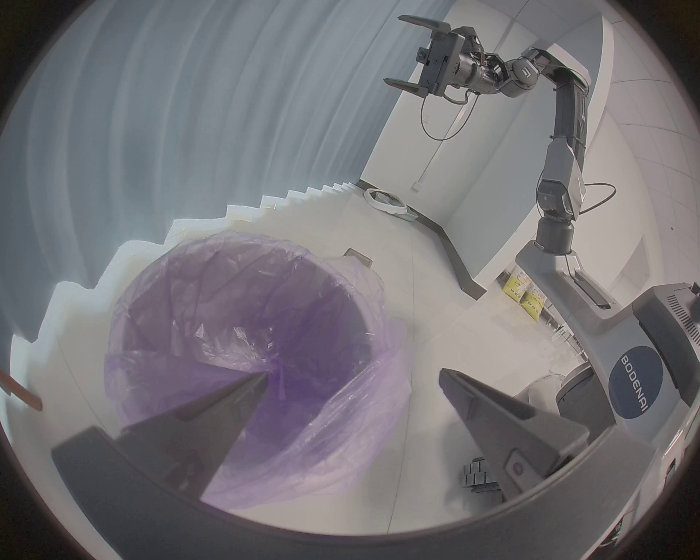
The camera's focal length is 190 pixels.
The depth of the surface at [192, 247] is 0.156 metres.
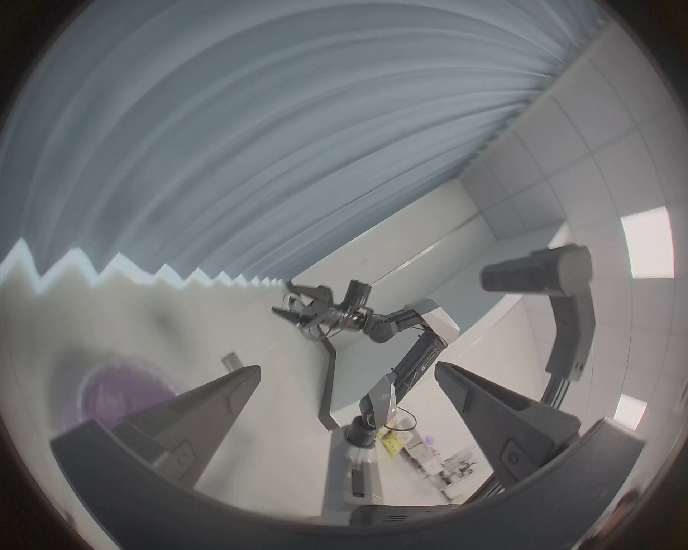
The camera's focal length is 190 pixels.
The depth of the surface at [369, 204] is 1.291 metres.
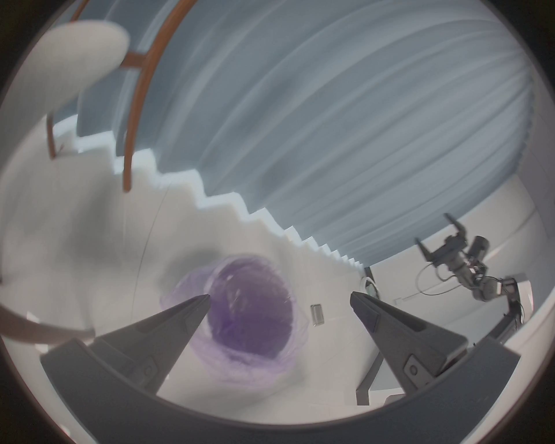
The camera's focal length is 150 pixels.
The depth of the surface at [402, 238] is 1.206 metres.
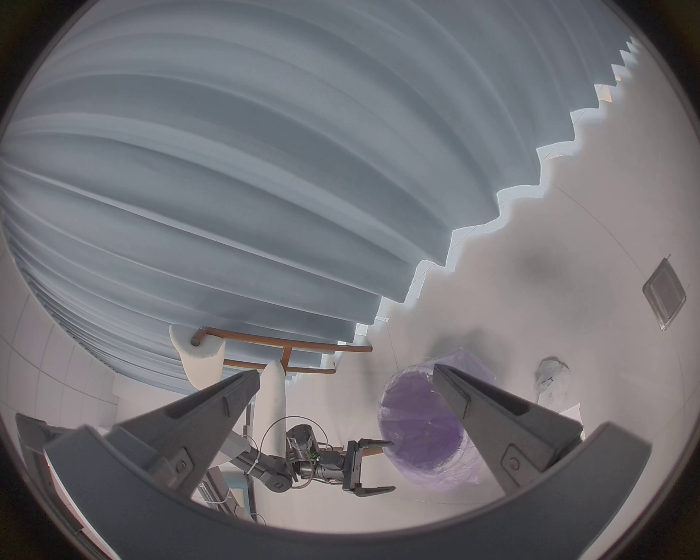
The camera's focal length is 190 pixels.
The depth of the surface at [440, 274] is 0.639 metres.
